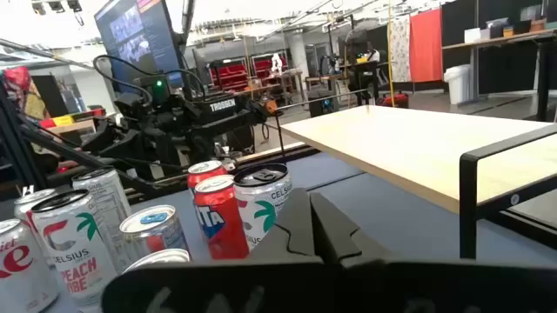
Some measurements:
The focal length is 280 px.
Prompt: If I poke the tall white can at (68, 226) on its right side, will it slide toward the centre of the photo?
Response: No

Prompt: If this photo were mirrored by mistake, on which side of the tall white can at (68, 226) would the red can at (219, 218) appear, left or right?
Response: Left

